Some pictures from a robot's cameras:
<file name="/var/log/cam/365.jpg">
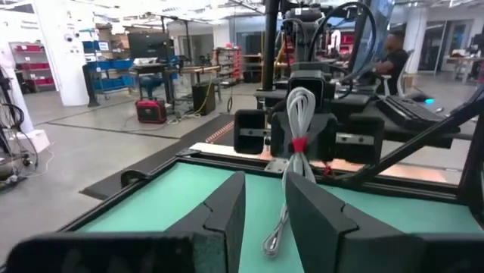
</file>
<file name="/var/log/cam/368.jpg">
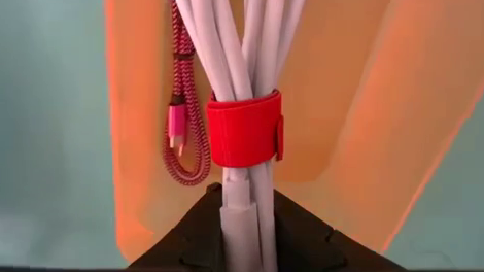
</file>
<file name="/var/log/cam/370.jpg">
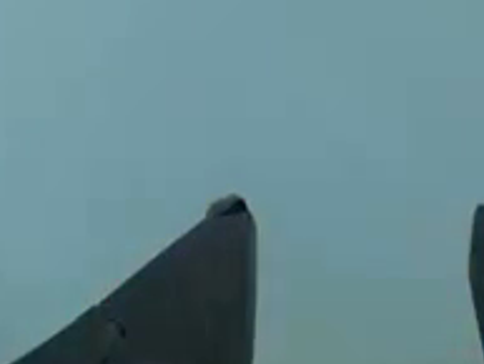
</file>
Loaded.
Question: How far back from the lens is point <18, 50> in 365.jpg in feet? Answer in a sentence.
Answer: From where the picture was taken, point <18, 50> in 365.jpg is about 15.1 ft away.

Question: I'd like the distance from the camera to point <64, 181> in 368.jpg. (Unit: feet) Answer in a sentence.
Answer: Judging by eye, point <64, 181> in 368.jpg is 0.7 ft from the camera.

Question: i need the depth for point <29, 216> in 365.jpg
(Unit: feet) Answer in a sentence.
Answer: Along the camera's viewing axis, point <29, 216> in 365.jpg is 6.6 ft out.

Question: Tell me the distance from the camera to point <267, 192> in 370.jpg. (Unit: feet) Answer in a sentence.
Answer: Point <267, 192> in 370.jpg lies at roughly 1.0 ft from the camera.

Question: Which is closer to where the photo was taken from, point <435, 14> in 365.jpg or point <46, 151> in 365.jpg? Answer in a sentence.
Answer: Of point <435, 14> in 365.jpg and point <46, 151> in 365.jpg, nearest the camera position is point <46, 151> in 365.jpg.

